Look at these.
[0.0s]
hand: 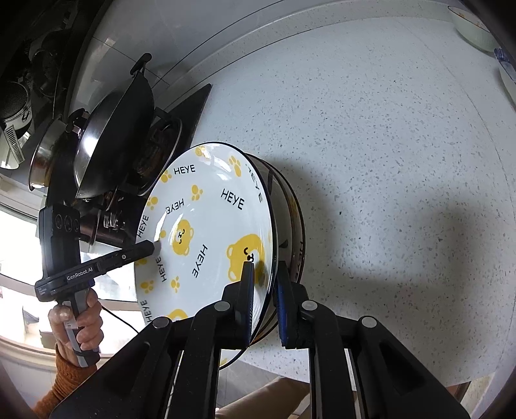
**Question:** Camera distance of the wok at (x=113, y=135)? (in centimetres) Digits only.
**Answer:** 21.7

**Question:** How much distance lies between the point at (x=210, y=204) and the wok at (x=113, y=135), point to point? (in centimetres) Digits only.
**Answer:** 20.6

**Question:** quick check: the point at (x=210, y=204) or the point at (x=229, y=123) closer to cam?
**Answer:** point at (x=210, y=204)

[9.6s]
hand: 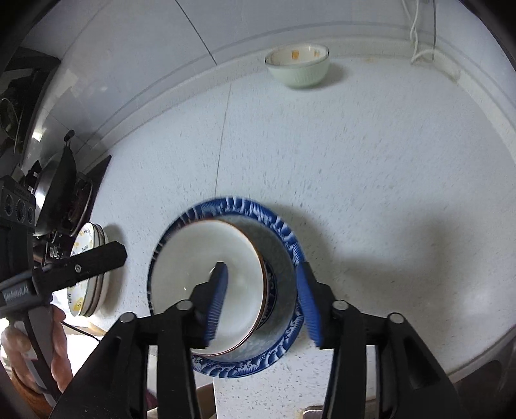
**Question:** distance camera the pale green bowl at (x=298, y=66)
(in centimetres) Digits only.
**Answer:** 23.0

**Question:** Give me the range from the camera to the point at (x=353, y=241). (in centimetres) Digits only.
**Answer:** 17.0

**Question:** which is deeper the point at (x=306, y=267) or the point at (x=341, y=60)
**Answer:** point at (x=341, y=60)

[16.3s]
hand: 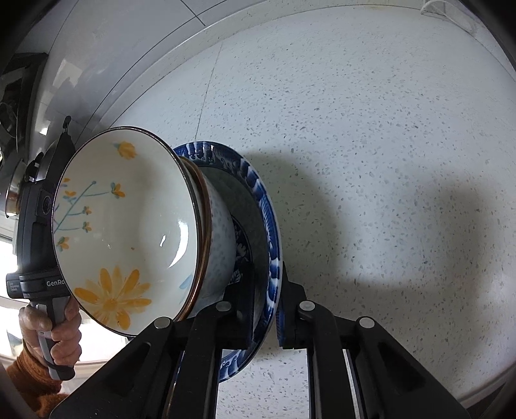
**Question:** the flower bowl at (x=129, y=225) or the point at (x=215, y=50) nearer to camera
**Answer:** flower bowl at (x=129, y=225)

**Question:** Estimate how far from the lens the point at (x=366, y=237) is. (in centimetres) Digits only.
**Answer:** 10.5

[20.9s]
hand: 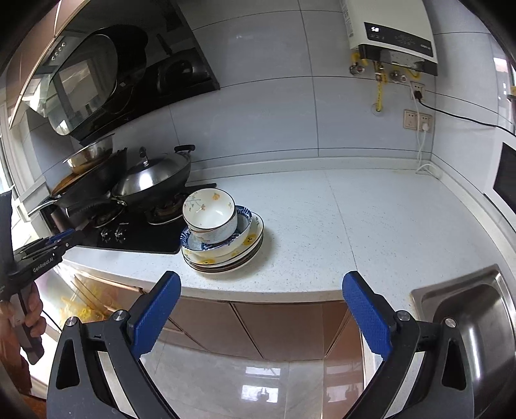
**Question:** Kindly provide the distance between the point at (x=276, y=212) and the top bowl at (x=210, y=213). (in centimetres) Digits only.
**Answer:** 20.4

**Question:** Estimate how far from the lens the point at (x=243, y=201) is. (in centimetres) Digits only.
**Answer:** 63.8

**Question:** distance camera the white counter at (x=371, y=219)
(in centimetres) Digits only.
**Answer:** 46.3

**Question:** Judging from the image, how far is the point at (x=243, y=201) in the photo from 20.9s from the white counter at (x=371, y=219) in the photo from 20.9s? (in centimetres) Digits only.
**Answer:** 39.1

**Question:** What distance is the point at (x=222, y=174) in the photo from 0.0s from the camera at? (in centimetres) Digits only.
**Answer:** 17.0

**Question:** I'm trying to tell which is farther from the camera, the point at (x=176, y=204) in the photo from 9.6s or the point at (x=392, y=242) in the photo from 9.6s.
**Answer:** point at (x=176, y=204) in the photo from 9.6s

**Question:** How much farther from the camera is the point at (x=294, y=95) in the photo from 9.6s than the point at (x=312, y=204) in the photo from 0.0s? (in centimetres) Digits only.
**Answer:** 13.7

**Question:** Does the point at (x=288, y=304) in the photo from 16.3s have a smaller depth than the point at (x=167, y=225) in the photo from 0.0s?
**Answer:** Yes.

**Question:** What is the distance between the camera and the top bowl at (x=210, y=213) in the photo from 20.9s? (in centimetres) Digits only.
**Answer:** 42.6

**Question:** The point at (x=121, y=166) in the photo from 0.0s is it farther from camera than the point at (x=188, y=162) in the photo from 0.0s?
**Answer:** Yes.

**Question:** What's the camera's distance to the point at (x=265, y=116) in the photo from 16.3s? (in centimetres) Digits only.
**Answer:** 16.7

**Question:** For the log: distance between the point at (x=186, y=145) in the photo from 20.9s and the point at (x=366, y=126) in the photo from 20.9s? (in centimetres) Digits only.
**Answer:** 70.9

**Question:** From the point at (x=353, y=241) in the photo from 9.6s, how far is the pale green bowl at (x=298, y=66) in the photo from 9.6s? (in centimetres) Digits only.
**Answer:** 26.0

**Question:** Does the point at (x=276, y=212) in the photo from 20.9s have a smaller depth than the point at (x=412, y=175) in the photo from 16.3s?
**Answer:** No.

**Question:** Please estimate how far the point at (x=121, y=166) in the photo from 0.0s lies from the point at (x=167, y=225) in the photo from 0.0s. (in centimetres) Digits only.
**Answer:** 17.0

